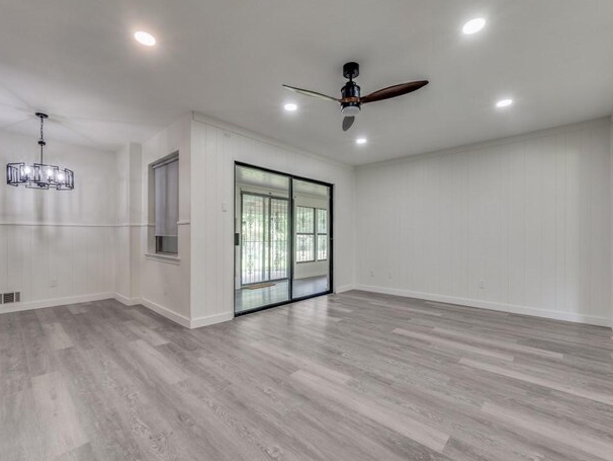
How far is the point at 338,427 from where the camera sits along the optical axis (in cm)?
176

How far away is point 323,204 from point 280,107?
16.0 feet

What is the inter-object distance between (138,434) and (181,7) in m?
2.72

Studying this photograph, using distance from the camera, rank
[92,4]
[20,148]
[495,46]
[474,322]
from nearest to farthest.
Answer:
[92,4], [495,46], [474,322], [20,148]

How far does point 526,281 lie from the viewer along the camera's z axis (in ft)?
13.8

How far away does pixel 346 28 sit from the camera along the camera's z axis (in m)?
2.12

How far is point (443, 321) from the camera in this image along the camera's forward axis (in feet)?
12.7

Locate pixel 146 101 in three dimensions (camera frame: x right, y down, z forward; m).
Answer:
(-1.86, -1.49, 3.36)

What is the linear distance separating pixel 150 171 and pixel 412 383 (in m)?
4.79

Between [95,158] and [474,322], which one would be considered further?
[95,158]

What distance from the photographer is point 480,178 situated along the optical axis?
4.68m

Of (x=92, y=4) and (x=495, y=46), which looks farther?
(x=495, y=46)

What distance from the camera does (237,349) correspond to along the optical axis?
2951 mm

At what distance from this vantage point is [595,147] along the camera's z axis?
12.3ft

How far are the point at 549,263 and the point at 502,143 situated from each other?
1.94 m

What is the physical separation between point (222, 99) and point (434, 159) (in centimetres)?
380

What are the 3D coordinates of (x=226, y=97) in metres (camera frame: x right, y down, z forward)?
(-0.90, -1.48, 3.23)

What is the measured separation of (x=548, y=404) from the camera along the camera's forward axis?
197 centimetres

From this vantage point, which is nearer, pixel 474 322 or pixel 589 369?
pixel 589 369

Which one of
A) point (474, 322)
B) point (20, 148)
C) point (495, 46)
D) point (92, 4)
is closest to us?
point (92, 4)

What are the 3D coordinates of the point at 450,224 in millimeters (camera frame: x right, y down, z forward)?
(2526, -106, 4965)

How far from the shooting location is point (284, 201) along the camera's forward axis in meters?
7.22

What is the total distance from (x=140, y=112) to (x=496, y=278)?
5638mm
